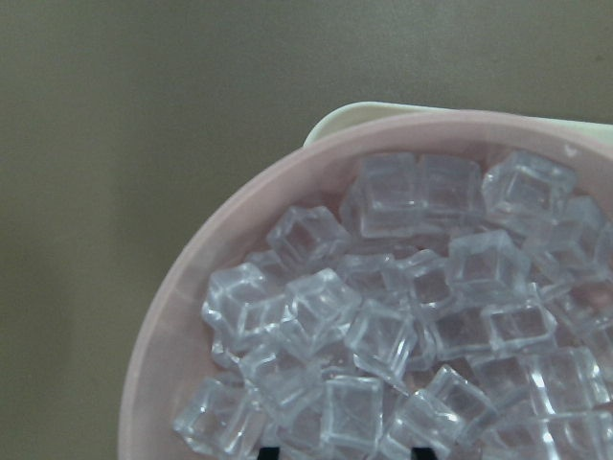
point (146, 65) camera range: 236 mm.
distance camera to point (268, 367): 163 mm.
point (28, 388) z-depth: 234 mm.
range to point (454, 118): 138 mm.
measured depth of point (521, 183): 151 mm.
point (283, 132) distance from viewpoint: 234 mm.
